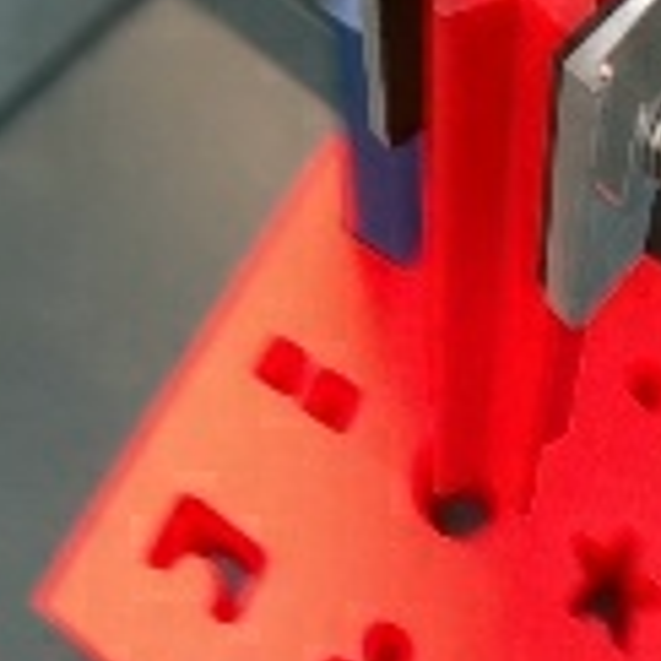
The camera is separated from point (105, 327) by 0.447 m.
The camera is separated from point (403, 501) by 0.338 m.
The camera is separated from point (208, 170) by 0.482 m.
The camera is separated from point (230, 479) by 0.351 m.
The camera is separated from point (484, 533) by 0.329 m.
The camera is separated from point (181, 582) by 0.336 m.
